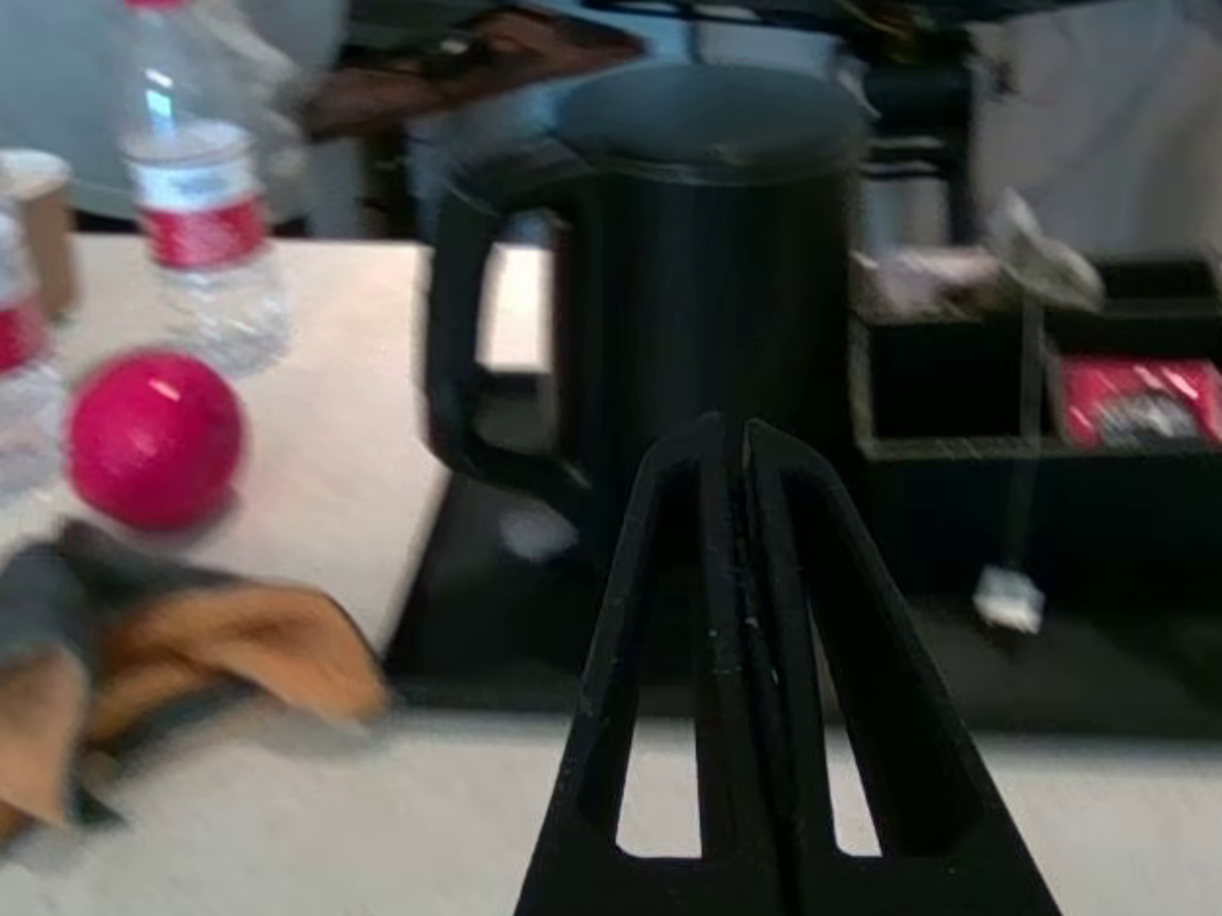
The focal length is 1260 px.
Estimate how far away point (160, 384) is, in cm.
54.6
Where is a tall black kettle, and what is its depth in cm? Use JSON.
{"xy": [688, 170], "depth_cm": 43.7}
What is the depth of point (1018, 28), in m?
1.681
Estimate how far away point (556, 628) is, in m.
0.508
